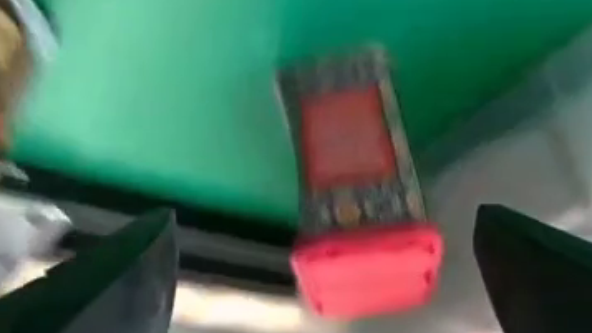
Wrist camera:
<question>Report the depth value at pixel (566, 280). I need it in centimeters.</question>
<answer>8.1</answer>
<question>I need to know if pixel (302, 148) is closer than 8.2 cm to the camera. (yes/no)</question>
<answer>no</answer>
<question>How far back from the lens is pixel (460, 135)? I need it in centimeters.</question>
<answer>24.0</answer>
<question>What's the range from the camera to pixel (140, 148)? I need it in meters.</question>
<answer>0.251</answer>
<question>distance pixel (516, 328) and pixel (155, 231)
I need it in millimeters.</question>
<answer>65</answer>
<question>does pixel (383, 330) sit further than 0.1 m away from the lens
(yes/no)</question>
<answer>yes</answer>
